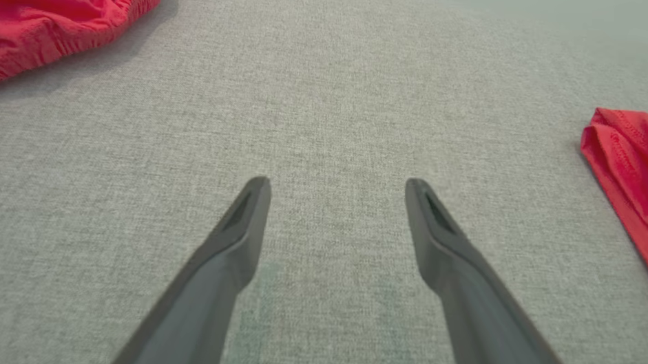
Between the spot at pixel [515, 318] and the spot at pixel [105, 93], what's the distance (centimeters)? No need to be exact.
About 21 cm
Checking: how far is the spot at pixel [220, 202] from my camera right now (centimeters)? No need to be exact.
About 15 cm
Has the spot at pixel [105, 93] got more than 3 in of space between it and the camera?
Yes
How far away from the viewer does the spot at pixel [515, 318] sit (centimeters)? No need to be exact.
About 6 cm
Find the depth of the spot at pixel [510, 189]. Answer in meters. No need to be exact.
About 0.18 m
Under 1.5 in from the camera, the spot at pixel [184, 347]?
No
